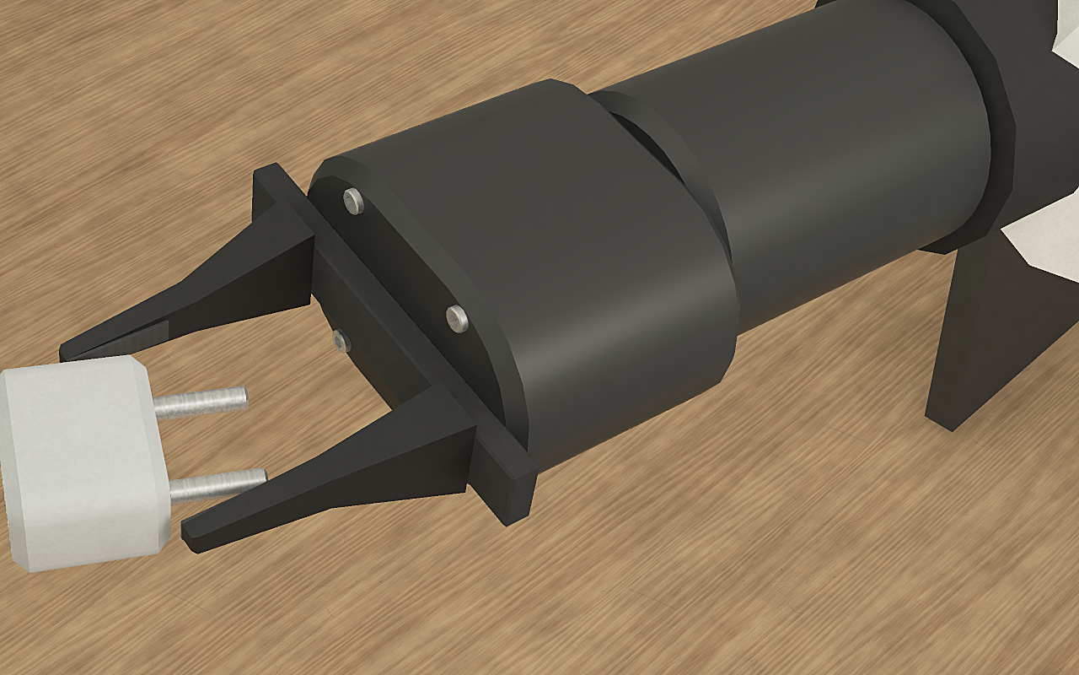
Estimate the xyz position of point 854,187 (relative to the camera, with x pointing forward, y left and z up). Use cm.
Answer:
(37.1, -6.3, 3.0)

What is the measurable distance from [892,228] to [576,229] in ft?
0.263

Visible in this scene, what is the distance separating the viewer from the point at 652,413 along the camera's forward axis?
354 millimetres

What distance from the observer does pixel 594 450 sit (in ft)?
6.582

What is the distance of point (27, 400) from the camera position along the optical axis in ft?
1.029

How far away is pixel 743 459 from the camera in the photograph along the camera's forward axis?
6.555ft

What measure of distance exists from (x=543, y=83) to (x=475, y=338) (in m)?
0.069

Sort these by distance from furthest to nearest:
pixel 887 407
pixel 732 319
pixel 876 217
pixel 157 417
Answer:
1. pixel 887 407
2. pixel 876 217
3. pixel 732 319
4. pixel 157 417

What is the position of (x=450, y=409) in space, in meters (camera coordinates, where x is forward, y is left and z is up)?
(0.326, 0.016, -0.013)

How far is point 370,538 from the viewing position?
1.910 m

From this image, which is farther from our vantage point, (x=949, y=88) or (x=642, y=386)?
(x=949, y=88)

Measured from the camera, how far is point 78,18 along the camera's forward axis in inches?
104.15

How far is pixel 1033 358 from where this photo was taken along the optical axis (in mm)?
2109

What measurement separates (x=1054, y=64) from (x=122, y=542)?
0.716 ft

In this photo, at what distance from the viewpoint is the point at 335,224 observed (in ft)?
1.167

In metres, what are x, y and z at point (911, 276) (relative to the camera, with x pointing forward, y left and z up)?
(2.229, -0.447, 0.073)

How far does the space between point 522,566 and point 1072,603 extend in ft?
1.809

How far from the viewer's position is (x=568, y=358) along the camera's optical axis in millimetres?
329

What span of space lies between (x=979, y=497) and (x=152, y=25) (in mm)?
1363

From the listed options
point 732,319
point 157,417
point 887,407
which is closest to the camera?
point 157,417

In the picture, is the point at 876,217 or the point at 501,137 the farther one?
the point at 876,217

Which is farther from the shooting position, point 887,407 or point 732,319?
point 887,407

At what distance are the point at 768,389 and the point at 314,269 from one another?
1.751 meters
